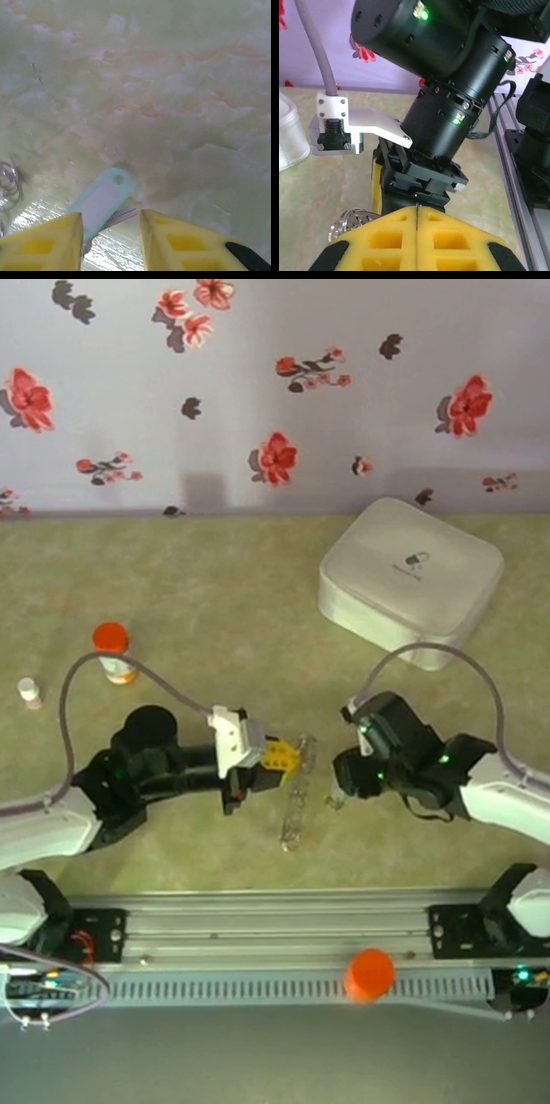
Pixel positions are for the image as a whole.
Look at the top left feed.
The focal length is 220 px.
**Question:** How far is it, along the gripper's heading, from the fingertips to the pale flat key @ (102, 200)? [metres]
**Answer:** 0.042 meters

